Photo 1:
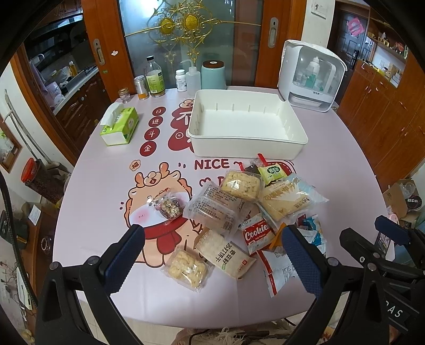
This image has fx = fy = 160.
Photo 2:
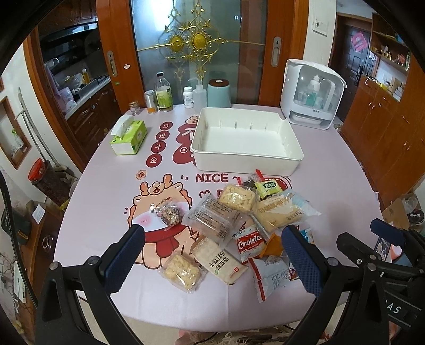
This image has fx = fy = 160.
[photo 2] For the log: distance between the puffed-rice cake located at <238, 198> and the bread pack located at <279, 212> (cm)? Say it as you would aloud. Ten centimetres
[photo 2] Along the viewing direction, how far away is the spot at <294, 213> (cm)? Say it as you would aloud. Thirty-three centimetres
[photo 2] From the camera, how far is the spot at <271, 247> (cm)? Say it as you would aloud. Twenty-eight centimetres
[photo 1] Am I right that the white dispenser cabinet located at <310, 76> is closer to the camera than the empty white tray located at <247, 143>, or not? No
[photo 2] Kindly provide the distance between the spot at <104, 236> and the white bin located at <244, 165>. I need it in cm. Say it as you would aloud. Forty-four centimetres
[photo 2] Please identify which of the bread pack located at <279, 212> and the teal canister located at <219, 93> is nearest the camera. The bread pack
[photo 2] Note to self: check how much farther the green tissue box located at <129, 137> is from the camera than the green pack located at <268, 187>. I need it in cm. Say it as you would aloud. Eight centimetres
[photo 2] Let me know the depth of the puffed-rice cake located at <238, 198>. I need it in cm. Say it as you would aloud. Thirty-nine centimetres
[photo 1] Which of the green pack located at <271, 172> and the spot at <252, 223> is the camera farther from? The green pack located at <271, 172>
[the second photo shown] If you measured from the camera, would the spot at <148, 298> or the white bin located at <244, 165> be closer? The spot at <148, 298>
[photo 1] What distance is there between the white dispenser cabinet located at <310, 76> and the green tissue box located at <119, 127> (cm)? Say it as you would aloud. Seventy-four centimetres
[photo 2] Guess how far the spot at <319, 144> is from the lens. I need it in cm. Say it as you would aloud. Fifty-seven centimetres
